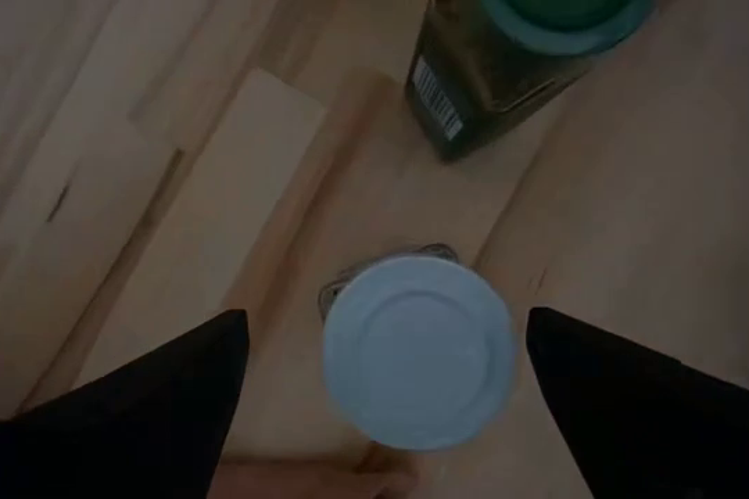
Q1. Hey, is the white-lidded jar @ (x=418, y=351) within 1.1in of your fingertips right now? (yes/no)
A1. Yes

